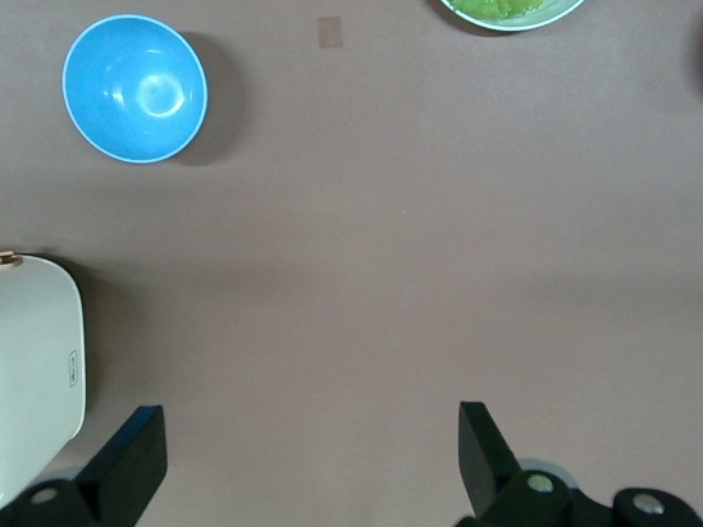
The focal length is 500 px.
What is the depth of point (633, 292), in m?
0.562
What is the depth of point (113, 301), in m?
0.563
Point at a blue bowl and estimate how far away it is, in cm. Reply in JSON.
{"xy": [135, 86], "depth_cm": 50.1}
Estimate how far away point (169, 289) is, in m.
0.560
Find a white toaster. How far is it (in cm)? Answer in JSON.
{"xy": [7, 312], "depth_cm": 44.5}
